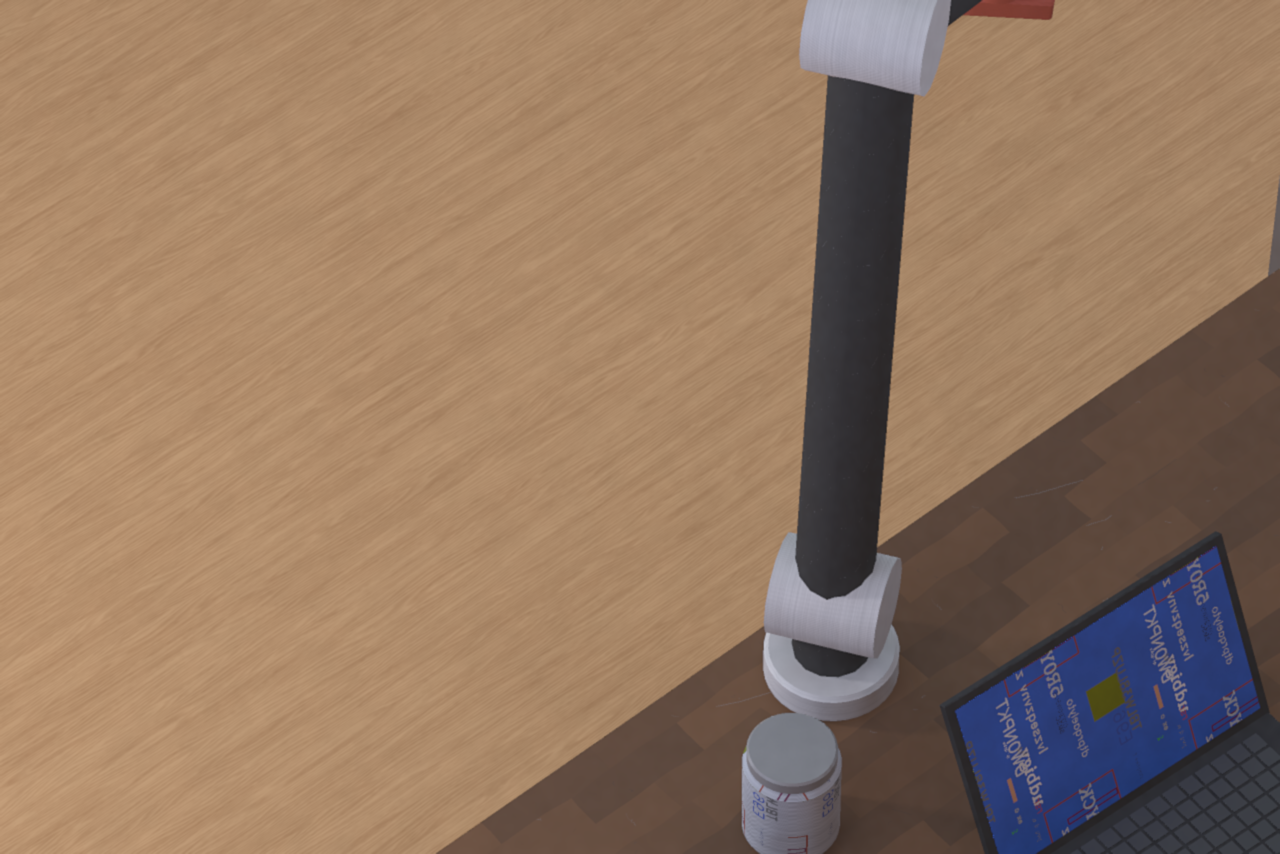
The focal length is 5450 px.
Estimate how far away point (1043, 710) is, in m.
4.760
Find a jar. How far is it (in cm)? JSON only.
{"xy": [791, 786], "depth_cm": 473.3}
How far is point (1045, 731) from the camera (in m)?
4.768
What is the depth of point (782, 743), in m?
4.761
